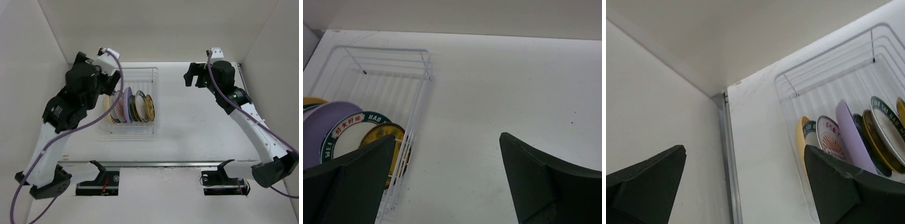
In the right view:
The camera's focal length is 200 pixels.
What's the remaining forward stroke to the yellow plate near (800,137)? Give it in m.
0.167 m
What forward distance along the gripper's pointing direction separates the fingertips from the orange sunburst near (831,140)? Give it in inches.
6.2 in
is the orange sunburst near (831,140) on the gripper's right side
yes
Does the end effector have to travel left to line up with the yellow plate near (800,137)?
no
